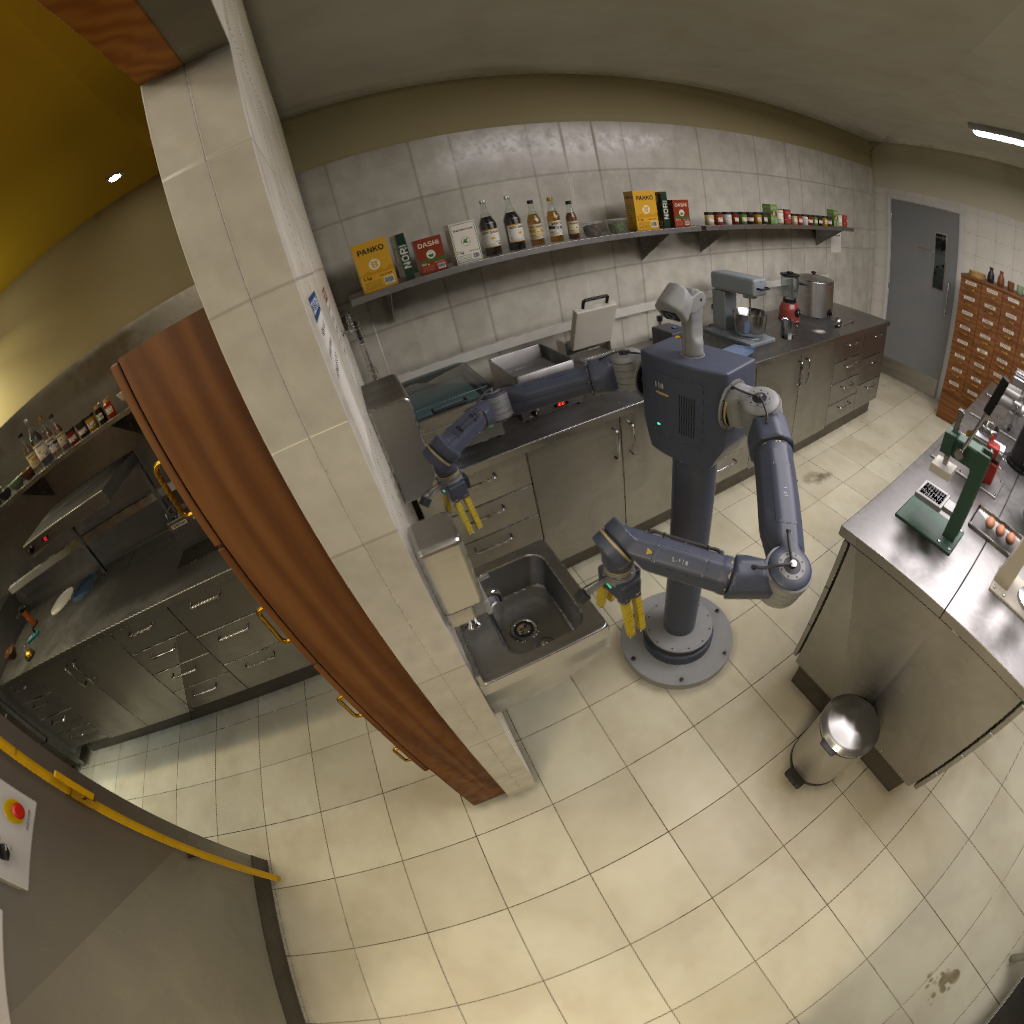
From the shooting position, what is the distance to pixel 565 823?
4.528 ft

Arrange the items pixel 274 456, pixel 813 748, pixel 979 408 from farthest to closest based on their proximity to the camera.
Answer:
1. pixel 979 408
2. pixel 813 748
3. pixel 274 456

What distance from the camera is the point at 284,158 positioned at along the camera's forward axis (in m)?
0.872

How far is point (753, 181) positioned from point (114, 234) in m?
3.834

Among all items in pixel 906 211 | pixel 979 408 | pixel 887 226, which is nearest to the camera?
pixel 979 408

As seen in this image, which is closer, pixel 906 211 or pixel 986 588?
pixel 986 588

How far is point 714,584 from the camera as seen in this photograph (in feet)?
2.451

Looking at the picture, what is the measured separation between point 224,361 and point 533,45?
1912mm

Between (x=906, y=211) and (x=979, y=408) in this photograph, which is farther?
(x=906, y=211)

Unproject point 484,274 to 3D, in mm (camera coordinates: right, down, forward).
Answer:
(-140, -1206, 2002)

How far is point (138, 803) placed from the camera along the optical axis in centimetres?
149.8

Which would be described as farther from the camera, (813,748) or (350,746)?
(350,746)

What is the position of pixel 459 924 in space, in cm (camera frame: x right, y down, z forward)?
(-19.4, 152.3, 110.2)

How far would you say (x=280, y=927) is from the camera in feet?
3.485

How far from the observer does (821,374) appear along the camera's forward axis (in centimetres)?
239.2

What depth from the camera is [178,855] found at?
2.884 feet

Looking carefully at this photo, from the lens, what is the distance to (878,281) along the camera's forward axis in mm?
3043

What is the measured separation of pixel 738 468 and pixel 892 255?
134.57 inches

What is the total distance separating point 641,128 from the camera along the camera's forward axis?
1760 mm

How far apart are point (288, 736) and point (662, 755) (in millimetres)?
1808

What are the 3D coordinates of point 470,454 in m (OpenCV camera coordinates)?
(-0.174, -0.242, 1.826)

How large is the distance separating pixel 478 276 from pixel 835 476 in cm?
268.2

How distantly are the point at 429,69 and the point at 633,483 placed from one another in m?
2.259
